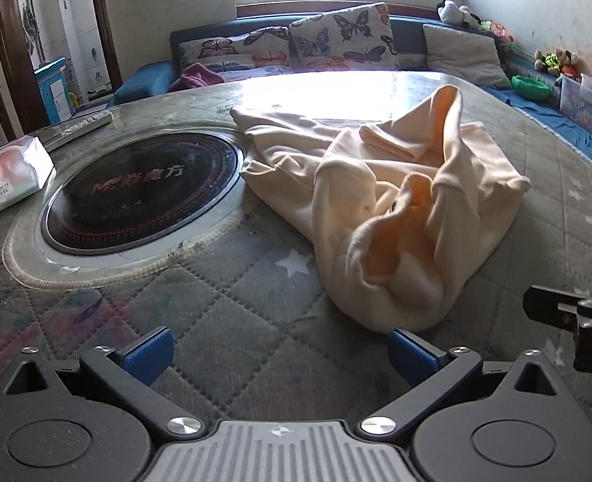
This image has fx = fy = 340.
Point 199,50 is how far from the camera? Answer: Roughly 153.4cm.
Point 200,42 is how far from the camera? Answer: Roughly 152.4cm.
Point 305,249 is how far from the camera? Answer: Roughly 22.9cm.
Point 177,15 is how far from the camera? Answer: Roughly 152.9cm.
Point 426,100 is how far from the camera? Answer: Roughly 30.1cm.
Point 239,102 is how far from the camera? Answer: Roughly 47.8cm.
